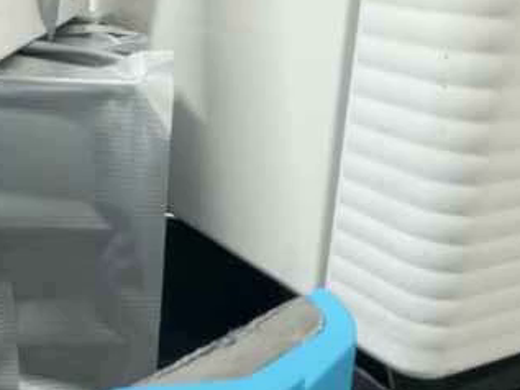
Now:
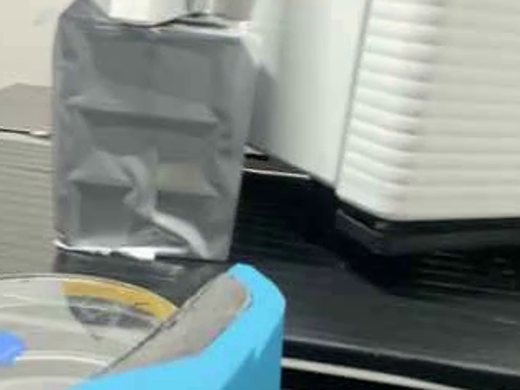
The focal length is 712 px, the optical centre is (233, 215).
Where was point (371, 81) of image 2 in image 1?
[373, 146]
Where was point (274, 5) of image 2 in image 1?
[189, 5]
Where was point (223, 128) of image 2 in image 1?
[122, 238]
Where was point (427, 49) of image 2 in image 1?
[479, 97]
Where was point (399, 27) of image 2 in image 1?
[421, 55]
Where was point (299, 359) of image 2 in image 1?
out of view
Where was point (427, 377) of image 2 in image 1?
out of view
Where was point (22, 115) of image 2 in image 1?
out of view
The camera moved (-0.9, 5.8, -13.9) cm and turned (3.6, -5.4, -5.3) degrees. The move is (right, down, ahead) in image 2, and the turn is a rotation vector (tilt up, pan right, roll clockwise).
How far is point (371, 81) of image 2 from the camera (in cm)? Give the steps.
Match in image 1: (373, 146)
Lens distortion: small
With the camera's turn undone = (373, 146) rotated by (-3.6, 5.4, 5.3) degrees = (447, 206)
Shift in y = 206 − 81 = 125 px
Pixels from centre = 206 − 215 = -9 px
Depth = (focal length × move down − pixels from centre × move ahead) / shift = (712 × 5.8 − (-9) × (-13.9)) / 125 = (4129.6 − 125.1) / 125 = 4004.5 / 125 = 32.0 cm
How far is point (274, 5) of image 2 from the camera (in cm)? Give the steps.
Match in image 1: (189, 5)
Lens distortion: small
With the camera's turn undone = (189, 5) rotated by (-3.6, 5.4, 5.3) degrees = (273, 53)
Shift in y = 53 − 5 = 48 px
Pixels from centre = 53 − 215 = -162 px
Depth = (focal length × move down − pixels from centre × move ahead) / shift = (712 × 5.8 − (-162) × (-13.9)) / 48 = (4129.6 − 2251.8) / 48 = 1877.8 / 48 = 39.1 cm
